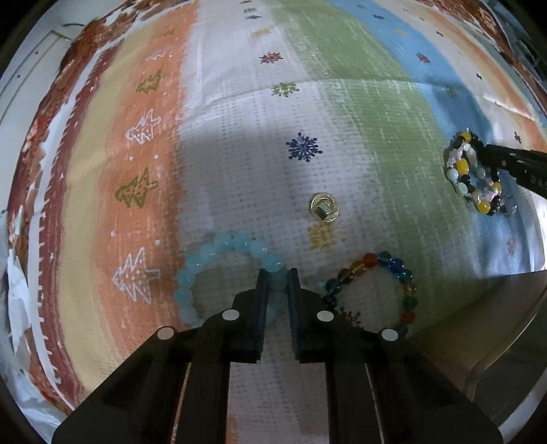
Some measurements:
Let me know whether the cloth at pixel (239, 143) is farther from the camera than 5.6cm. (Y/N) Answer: Y
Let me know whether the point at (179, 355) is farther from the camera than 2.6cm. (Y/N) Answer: Y
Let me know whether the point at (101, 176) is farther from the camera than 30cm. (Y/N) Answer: N
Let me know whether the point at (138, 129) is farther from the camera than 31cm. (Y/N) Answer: N
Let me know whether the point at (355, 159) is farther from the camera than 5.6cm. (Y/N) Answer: Y
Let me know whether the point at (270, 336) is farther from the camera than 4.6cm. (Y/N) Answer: Y
